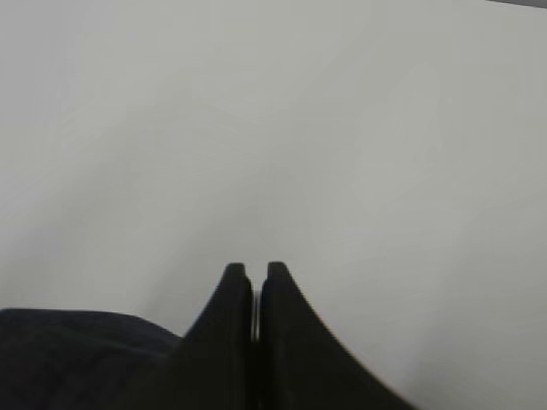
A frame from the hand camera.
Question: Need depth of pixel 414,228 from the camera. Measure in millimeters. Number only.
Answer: 302

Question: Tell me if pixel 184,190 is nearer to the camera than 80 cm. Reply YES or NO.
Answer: YES

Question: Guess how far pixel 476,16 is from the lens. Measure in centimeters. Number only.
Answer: 37.5

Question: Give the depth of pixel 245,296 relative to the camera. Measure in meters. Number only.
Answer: 0.101

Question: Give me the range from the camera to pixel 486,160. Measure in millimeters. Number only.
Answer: 315

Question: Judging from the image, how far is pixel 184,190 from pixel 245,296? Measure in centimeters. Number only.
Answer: 25.8

